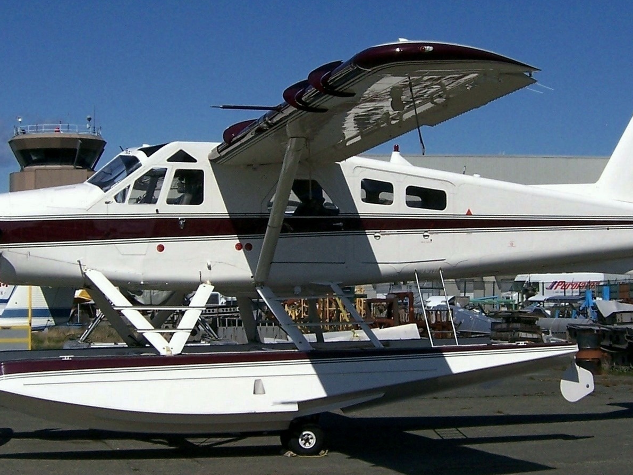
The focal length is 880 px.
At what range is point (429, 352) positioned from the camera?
953 centimetres

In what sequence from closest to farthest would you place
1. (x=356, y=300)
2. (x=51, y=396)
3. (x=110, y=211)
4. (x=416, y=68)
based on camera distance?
(x=416, y=68) < (x=51, y=396) < (x=110, y=211) < (x=356, y=300)

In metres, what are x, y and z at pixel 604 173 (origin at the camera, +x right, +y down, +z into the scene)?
(3.94, -0.87, 11.93)

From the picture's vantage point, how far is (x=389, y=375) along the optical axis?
9.35 m

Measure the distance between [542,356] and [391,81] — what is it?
3.92 meters

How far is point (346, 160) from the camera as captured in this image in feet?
35.0

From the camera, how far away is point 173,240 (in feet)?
33.1

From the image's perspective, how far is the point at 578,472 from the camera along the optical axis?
8.16 meters

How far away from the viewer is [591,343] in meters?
17.3

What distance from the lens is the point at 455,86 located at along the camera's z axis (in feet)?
26.0

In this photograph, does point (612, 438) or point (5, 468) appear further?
point (612, 438)

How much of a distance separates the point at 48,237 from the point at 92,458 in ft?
7.97

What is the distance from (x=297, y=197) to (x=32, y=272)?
10.1 ft

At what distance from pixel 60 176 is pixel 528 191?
40.9 meters

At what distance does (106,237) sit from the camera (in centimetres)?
993

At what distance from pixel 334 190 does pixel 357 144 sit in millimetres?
883

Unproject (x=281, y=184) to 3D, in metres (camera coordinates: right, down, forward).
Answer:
(-0.37, -0.55, 9.28)

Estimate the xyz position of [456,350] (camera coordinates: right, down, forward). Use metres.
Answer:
(1.53, 1.23, 9.61)

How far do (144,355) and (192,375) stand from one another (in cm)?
82

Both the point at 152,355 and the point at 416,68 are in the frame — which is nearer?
the point at 416,68

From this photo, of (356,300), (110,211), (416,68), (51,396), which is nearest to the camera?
(416,68)

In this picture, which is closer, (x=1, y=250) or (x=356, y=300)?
(x=1, y=250)

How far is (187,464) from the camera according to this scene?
8756 mm
